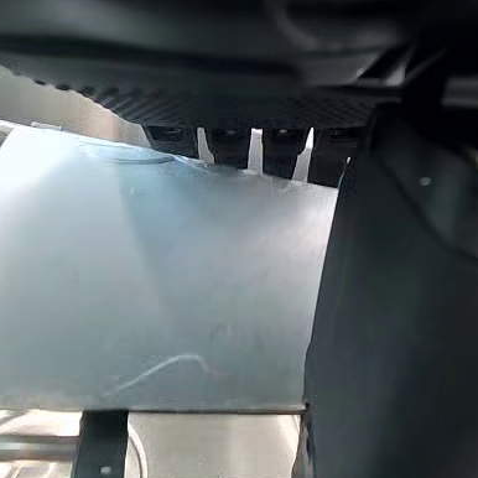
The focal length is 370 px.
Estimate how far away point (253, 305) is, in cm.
8.1
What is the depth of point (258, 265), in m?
0.08
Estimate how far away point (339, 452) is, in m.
0.07
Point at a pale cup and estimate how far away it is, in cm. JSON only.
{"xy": [139, 284], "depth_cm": 7.7}
